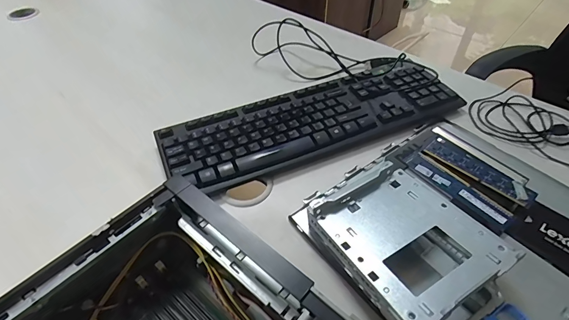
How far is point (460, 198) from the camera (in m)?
0.39
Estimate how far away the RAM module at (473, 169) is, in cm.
41.3
